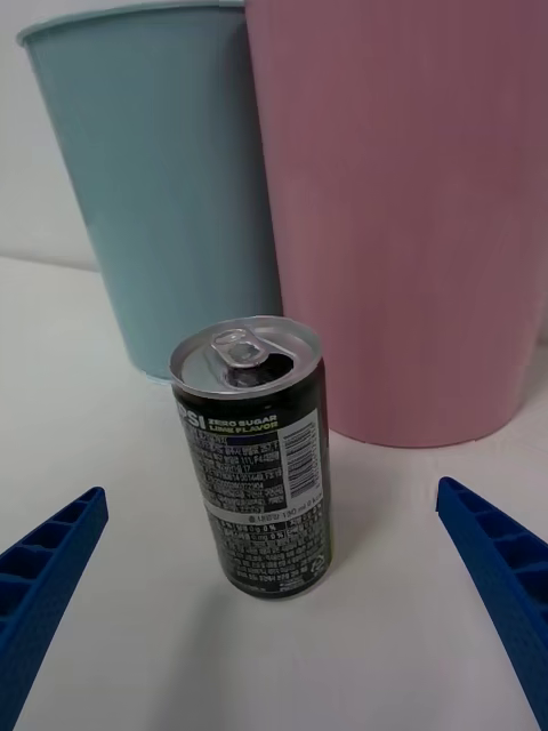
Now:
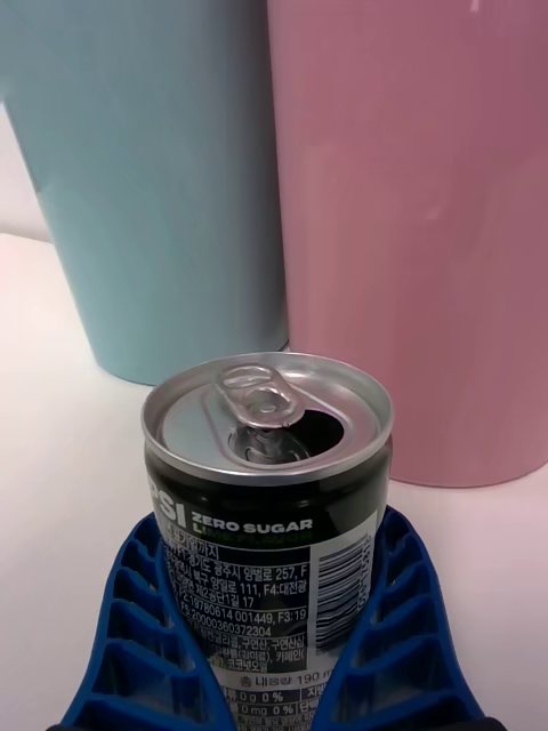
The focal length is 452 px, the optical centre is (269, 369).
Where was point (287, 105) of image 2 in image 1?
[269, 153]
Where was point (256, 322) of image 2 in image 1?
hidden
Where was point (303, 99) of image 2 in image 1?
[279, 149]
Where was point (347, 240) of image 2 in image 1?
[316, 249]
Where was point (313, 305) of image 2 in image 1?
[298, 302]
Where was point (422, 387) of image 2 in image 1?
[383, 361]
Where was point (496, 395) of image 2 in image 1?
[440, 365]
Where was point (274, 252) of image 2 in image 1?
[274, 265]
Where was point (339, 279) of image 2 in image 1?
[314, 279]
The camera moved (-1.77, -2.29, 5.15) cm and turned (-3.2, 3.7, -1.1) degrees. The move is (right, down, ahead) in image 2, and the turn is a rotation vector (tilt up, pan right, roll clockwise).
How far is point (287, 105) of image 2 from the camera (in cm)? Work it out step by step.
In image 1: (269, 153)
Lens distortion: small
Corrected for the turn = (269, 153) rotated by (3.2, -3.7, 1.1) degrees = (244, 120)
Disparity in x = 244 − 287 = -43 px
Pixels from centre = 244 − 269 = -25 px
Depth = (focal length × move right − pixels from centre × move ahead) / disparity = (452 × (-1.77) − (-25) × 5.15) / (-43) = (-800.04 − (-128.75)) / (-43) = -671.29 / (-43) = 15.6 cm
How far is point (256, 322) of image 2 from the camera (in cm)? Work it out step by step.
In image 1: hidden, so can't triangulate
Depth by eye ≈ 26.0 cm
